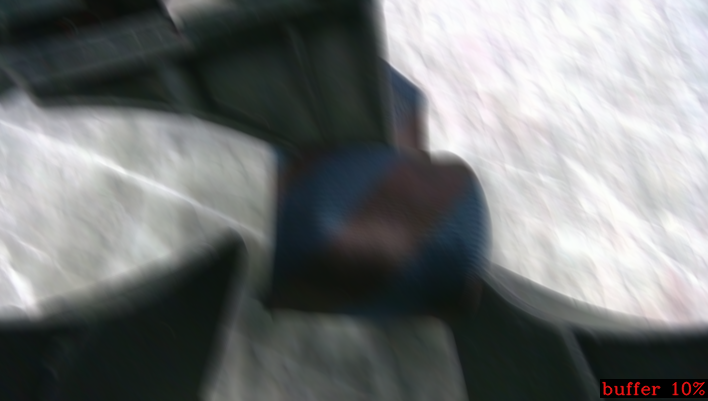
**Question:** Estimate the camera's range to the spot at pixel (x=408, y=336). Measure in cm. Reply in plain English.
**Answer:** Close to 14.6 centimetres.

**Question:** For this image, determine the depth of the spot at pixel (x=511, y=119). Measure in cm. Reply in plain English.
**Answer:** That's 18.0 centimetres.

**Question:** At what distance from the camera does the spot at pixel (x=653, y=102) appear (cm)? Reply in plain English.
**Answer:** I'd estimate 18.5 centimetres.

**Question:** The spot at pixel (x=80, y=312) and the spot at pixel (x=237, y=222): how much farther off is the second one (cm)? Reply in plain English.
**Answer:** I'd say 9.0 centimetres.

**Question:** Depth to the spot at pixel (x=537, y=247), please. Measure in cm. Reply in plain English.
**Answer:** Its depth is about 15.9 centimetres.

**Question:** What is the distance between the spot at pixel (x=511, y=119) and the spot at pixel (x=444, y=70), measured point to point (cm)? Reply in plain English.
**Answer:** About 4.2 centimetres, straight-line.

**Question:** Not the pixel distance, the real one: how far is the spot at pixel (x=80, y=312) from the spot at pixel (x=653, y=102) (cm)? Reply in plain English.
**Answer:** I get 25.0 centimetres.

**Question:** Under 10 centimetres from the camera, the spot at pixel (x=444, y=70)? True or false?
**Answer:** False.

